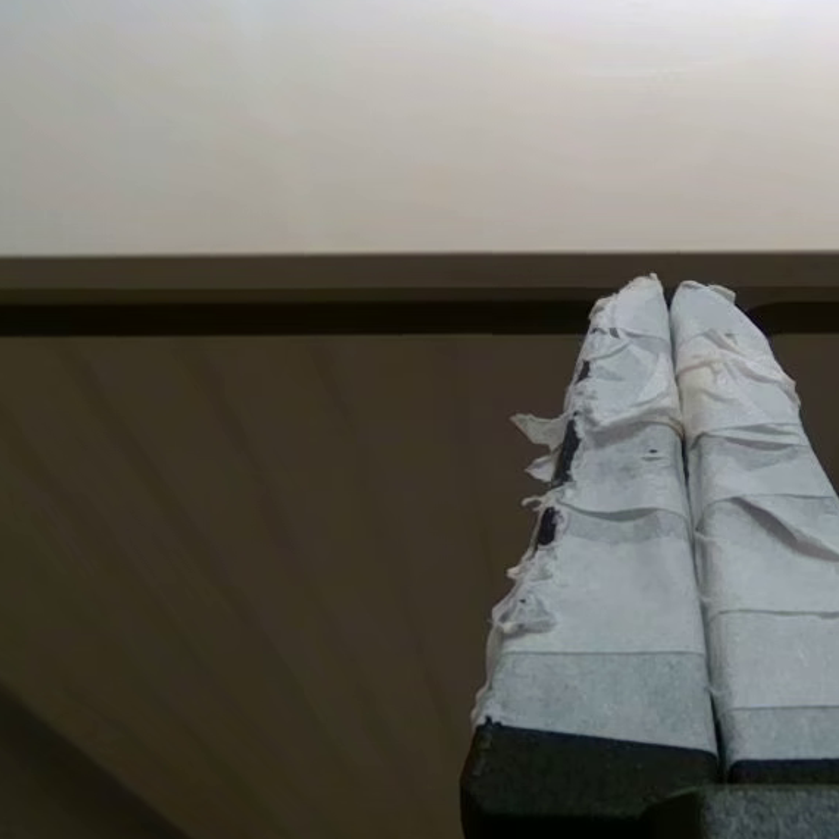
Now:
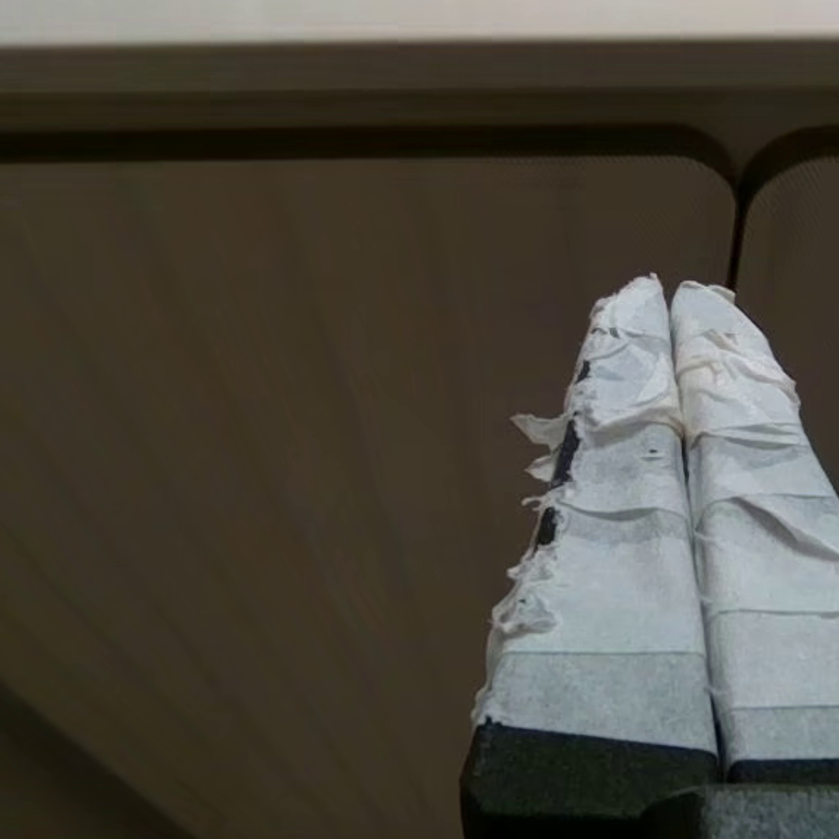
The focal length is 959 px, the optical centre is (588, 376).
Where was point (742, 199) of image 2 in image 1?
hidden
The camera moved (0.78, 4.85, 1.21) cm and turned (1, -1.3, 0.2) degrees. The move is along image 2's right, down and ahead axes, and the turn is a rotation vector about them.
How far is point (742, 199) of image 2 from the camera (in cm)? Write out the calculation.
Same point in image 1: hidden, so can't triangulate
Estimated depth ≈ 22.8 cm
